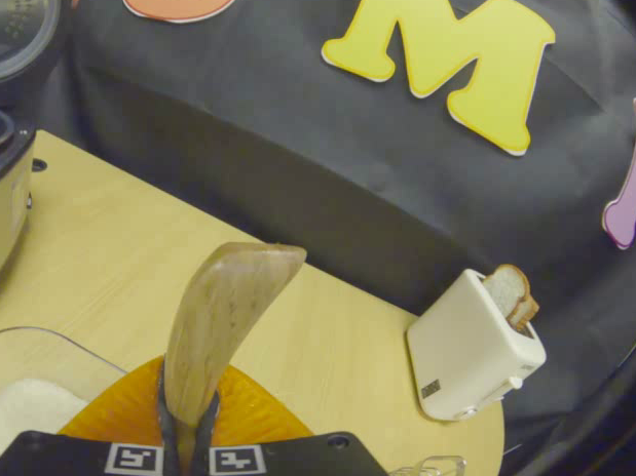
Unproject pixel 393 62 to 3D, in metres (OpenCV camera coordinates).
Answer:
(0.153, -0.311, 0.479)

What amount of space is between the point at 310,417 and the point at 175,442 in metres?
0.269

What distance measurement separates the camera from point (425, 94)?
1.593 feet

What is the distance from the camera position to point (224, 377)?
0.377 ft

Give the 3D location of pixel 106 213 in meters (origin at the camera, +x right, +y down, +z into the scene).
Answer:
(-0.299, -0.042, 0.414)

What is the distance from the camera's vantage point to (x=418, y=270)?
59.6cm

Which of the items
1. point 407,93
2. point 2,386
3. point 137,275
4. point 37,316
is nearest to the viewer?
point 2,386

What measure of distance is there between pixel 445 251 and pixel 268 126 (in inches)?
15.29

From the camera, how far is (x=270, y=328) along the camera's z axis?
15.27 inches

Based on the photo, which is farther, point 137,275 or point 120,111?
point 120,111

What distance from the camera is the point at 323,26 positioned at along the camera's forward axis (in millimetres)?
479

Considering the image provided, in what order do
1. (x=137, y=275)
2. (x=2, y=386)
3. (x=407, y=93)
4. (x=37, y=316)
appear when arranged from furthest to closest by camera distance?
(x=407, y=93) > (x=137, y=275) > (x=37, y=316) > (x=2, y=386)

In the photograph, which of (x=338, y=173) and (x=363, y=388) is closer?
(x=363, y=388)

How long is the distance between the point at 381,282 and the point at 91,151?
0.715 meters

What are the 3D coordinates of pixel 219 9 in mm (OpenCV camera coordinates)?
(-131, -491, 487)

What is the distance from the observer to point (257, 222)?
62.5 centimetres

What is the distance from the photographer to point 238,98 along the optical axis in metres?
0.540

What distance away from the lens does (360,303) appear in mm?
548

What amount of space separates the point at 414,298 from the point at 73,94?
913 mm

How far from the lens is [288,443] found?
0.075 m

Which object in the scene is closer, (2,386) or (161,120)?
(2,386)

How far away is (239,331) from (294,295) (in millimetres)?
387

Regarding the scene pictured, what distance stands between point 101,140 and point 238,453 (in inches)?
30.96
